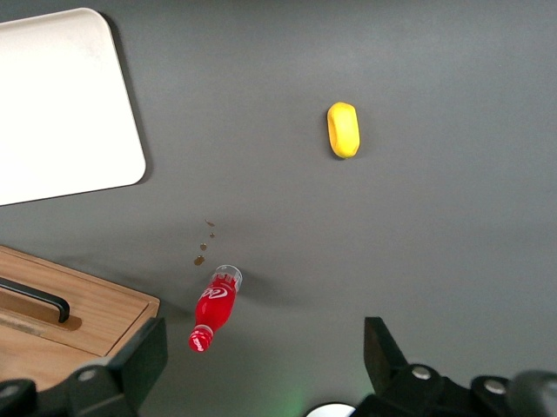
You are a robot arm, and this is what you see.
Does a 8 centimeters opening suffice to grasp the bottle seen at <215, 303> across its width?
yep

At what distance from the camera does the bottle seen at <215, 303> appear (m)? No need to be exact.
Somewhere near 0.49 meters.

